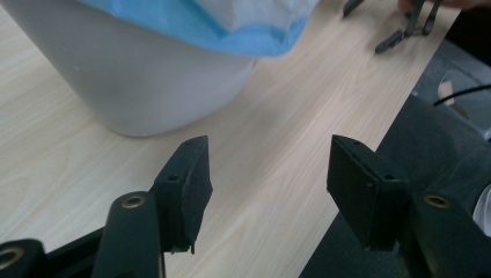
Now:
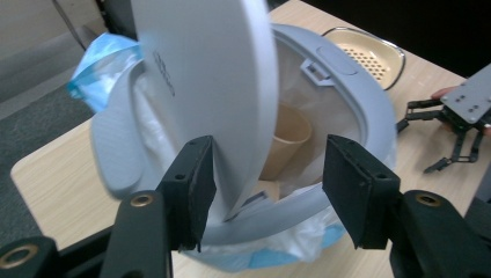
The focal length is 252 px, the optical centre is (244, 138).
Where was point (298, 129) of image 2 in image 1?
out of view
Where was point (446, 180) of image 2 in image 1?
[396, 61]
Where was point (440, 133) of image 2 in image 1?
[394, 19]
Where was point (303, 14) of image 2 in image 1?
out of view
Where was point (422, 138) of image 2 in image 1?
[376, 21]
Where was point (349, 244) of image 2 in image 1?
[290, 117]
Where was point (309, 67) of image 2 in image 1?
out of view
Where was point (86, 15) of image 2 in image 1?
out of view
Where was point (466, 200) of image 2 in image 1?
[411, 82]
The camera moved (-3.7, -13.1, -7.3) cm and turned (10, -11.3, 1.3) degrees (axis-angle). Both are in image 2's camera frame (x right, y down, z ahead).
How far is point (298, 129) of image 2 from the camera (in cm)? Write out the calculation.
Same point in image 1: out of view, so can't triangulate
Depth ≈ 32.1 cm
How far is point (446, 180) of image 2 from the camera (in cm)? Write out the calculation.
Same point in image 1: (396, 61)
Lens distortion: small
Corrected for the turn = (396, 61) rotated by (-10, 11.3, -1.3) degrees = (464, 95)
Parallax in y = 95 - 180 = -85 px
Pixels from centre = 95 - 138 = -43 px
Depth = (focal length × move down - pixels from centre × move ahead) / parallax = (252 × (-13.1) - (-43) × (-7.3)) / (-85) = (-3301.2 - 313.9) / (-85) = -3615.1 / (-85) = 42.5 cm
